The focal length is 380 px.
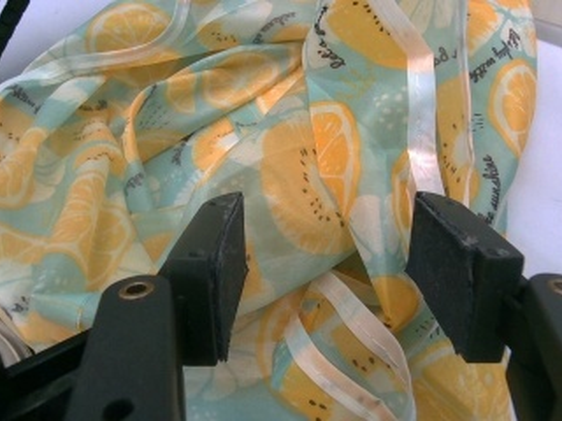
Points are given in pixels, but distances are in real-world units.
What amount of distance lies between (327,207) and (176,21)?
0.149m

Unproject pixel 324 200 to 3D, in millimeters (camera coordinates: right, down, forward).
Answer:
(16, -3, 135)

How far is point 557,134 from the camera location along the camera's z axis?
0.160m

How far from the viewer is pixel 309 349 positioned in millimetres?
127

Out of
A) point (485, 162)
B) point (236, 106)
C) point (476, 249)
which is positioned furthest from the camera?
point (236, 106)

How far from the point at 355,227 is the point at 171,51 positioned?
0.164 metres

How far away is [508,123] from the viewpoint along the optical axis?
0.520 feet

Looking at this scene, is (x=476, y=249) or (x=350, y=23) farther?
(x=350, y=23)

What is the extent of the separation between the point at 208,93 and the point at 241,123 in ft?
0.092

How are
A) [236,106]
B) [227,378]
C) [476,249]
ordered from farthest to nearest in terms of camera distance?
[236,106], [227,378], [476,249]

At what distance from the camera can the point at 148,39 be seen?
0.217 metres

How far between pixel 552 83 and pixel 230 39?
169 mm

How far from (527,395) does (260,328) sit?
9.1 cm

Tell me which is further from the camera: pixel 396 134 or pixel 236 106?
pixel 236 106

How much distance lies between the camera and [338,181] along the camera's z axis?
0.134 meters

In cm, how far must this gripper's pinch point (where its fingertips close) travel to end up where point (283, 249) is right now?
2.5

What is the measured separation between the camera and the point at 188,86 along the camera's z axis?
0.211 meters

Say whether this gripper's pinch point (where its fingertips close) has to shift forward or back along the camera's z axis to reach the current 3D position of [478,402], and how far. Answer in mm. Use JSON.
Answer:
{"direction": "back", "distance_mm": 21}

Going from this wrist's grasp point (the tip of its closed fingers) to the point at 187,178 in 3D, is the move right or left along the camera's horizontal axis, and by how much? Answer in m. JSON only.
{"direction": "left", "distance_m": 0.063}

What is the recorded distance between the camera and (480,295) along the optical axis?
0.232 ft

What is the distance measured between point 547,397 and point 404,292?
50 millimetres

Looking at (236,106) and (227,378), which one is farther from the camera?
(236,106)

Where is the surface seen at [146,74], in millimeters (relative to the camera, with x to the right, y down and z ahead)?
(-76, -77, 222)

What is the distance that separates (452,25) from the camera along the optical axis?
0.145 m

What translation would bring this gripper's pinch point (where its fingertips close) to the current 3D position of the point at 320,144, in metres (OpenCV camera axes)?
(-0.002, -0.031, 0.028)

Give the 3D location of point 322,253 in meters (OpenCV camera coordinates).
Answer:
(0.015, 0.015, 0.134)

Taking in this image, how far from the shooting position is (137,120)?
20.6cm
